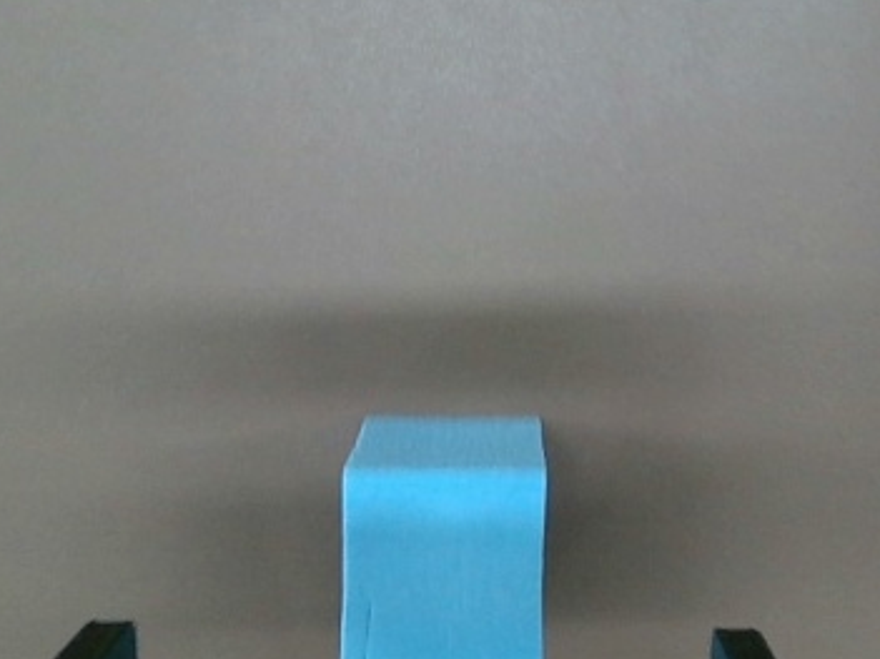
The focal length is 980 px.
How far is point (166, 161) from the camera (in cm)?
32.0
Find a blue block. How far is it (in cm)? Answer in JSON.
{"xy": [445, 494], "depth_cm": 27.4}
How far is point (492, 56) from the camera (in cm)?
31.7
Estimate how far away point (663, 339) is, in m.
0.329
